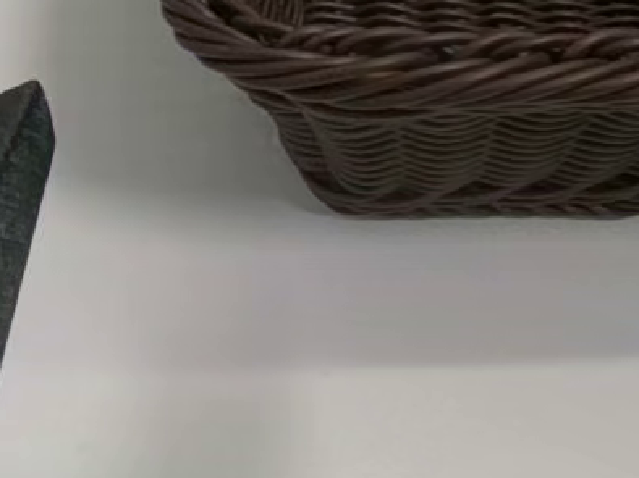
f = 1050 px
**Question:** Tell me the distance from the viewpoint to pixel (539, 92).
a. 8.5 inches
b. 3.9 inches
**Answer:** a

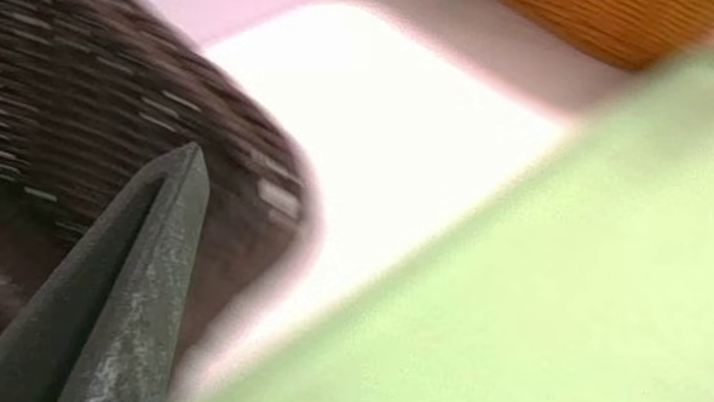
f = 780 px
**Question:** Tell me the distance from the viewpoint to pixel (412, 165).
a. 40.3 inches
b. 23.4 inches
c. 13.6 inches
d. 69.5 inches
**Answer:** c

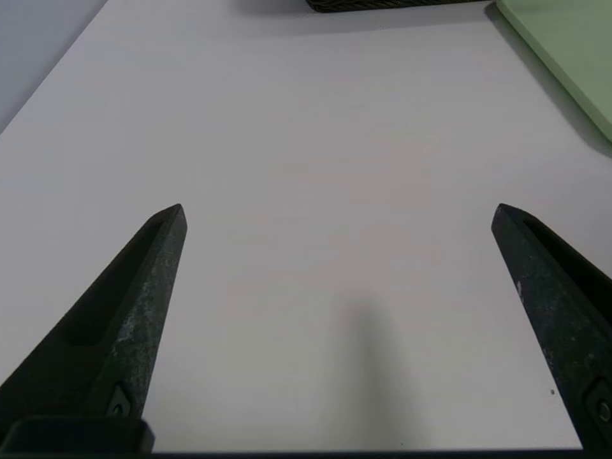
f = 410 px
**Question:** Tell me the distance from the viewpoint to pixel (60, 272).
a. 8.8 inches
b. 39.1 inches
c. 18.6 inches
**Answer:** a

